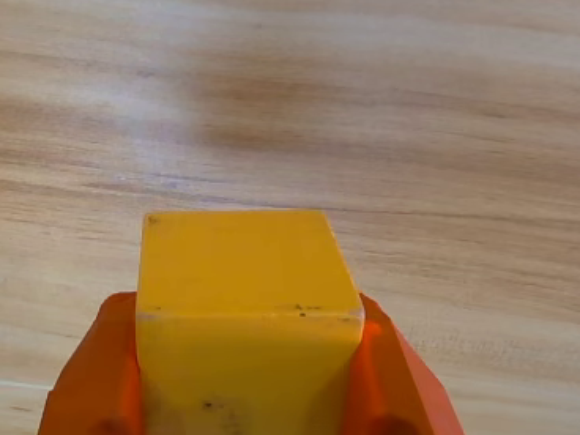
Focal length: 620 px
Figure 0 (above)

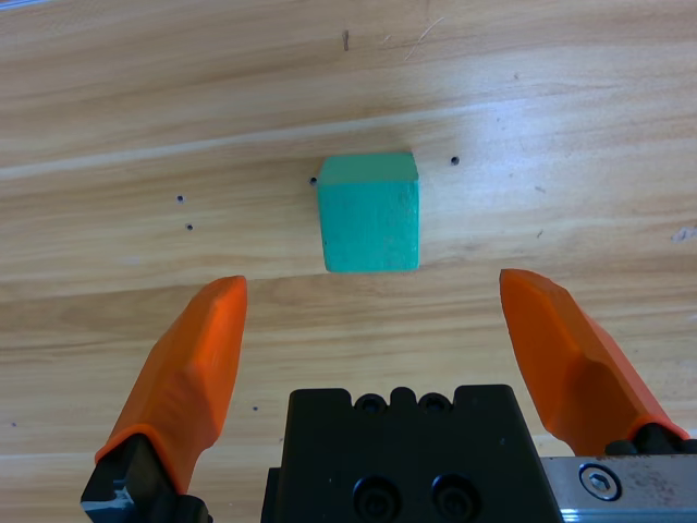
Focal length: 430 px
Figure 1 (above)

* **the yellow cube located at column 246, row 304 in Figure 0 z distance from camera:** 117 mm
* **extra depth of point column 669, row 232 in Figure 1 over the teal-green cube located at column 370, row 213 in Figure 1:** 40 mm
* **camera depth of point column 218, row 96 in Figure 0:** 210 mm
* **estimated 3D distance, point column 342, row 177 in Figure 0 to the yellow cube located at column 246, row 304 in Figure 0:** 115 mm
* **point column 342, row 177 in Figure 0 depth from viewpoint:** 224 mm
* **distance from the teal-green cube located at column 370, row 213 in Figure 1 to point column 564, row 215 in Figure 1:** 104 mm
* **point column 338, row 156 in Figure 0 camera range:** 221 mm
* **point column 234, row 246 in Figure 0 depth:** 133 mm
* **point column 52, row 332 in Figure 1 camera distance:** 270 mm
